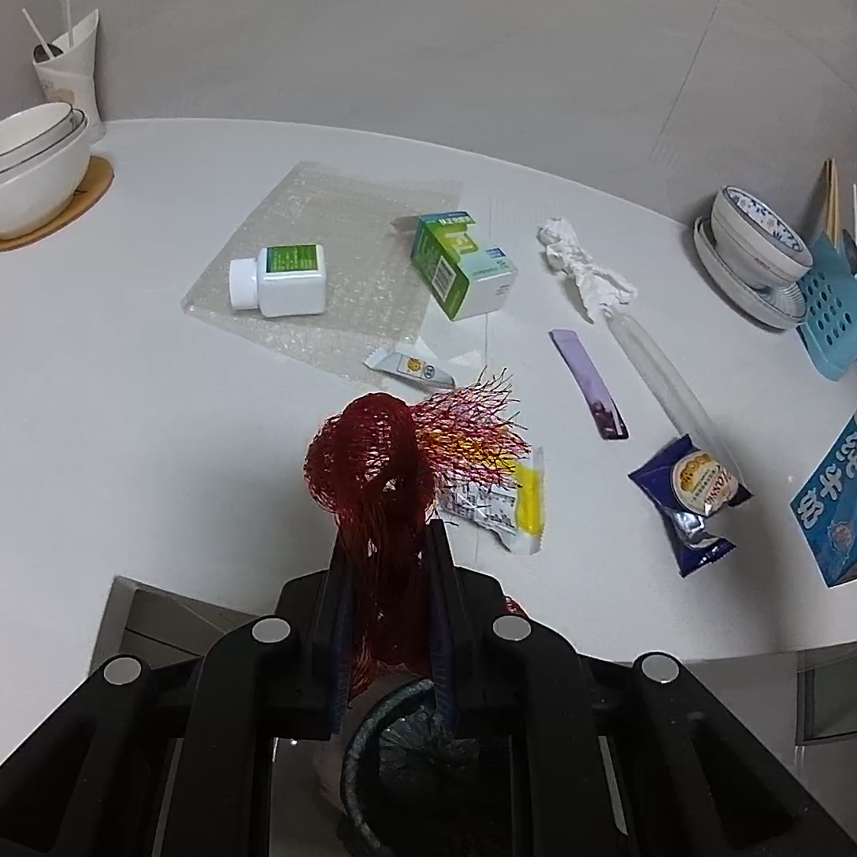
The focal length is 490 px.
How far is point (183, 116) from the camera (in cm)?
51.9
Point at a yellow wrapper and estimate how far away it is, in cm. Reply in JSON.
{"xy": [511, 506], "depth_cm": 27.2}
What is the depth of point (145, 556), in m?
0.247
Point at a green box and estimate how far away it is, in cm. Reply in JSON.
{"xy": [460, 262], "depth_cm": 33.5}
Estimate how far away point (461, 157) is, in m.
0.524
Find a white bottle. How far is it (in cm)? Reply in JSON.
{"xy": [281, 277], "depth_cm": 31.3}
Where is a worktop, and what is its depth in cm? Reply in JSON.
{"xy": [38, 459], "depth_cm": 26.4}
